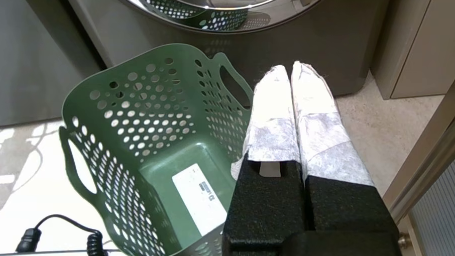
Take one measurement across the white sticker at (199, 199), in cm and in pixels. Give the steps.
True size ≈ 6.8 cm
Edge pixels: (186, 207), (213, 191)
Size in pixels = √((213 − 186)² + (207 − 191)²) = 31 px
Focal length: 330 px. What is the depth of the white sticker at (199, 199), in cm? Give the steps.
Distance from the camera = focal length × true size ÷ size in pixels = 330 × 6.8 ÷ 31 = 72.4 cm
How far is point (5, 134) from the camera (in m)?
0.89
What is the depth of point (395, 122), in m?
0.83
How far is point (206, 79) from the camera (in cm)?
66.0
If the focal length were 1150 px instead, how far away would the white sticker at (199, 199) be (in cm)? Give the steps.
Distance from the camera = focal length × true size ÷ size in pixels = 1150 × 6.8 ÷ 31 = 252.3 cm
